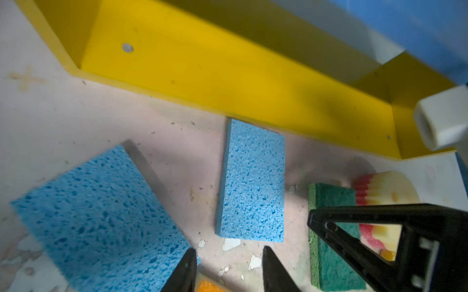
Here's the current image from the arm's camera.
Would the blue sponge at pixel (x=251, y=210) remain out ahead of the end effector after it moves 10cm forward? (yes/no)
no
Left or right: which way must the jaws travel to line up with the blue sponge at pixel (x=251, y=210)?
Right, as far as I can tell.
